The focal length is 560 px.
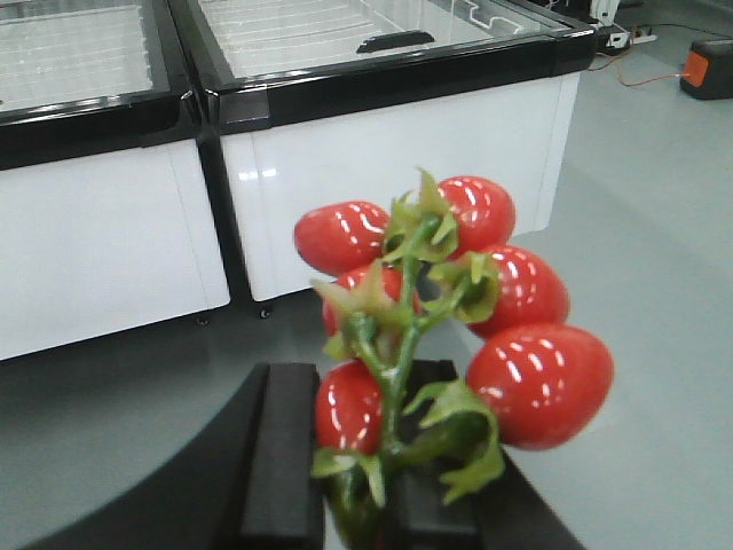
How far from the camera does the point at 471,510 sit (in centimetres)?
9.0

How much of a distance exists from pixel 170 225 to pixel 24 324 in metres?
0.36

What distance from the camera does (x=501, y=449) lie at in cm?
10.1

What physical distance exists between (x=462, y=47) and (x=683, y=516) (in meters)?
1.07

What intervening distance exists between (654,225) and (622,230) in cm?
12.8

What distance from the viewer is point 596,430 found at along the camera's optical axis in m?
1.35

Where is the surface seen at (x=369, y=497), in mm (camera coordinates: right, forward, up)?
(3, 100, -44)

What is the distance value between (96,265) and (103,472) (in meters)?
0.55

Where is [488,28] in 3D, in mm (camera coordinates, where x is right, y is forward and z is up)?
(337, 1402, 549)

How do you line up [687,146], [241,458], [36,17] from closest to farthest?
1. [241,458]
2. [36,17]
3. [687,146]

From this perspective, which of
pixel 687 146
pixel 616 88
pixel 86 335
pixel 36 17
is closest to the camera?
pixel 86 335

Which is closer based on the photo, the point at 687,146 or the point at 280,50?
the point at 280,50

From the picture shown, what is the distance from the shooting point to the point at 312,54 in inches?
46.97

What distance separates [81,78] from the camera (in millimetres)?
1103

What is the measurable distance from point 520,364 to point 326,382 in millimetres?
38

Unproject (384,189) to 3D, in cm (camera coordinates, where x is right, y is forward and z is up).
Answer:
(7.0, 121.9, 13.1)

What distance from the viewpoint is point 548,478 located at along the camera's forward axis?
1.25m

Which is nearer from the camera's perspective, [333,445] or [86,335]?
[333,445]

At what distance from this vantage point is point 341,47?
1.20m

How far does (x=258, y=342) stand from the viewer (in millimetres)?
1652

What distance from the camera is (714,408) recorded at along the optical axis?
1404mm

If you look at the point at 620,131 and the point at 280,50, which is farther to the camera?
the point at 620,131

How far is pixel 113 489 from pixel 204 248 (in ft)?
1.94
